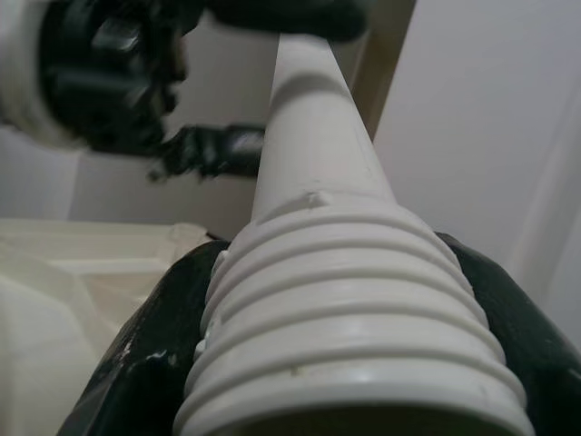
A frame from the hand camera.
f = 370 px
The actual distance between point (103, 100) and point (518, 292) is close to 12.2 centimetres.
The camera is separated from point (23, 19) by 10.7 centimetres.
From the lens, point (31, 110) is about 11.5 centimetres away.
